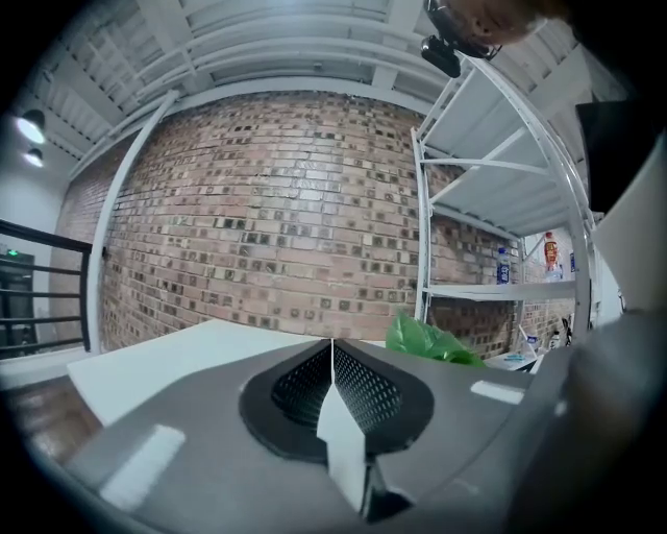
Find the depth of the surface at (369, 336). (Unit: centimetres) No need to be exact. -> ~65 centimeters
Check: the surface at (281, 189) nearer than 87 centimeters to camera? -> yes
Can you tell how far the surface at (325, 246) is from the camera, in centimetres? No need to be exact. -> ~68 centimeters
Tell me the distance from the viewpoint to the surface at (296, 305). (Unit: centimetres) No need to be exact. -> ~64 centimeters
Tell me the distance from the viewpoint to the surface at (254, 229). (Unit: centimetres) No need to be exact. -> ~66 centimeters
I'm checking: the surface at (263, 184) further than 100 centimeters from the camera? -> no
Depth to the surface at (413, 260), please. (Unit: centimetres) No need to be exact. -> ~70 centimeters
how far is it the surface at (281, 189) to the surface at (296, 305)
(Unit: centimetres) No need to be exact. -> ~55 centimeters
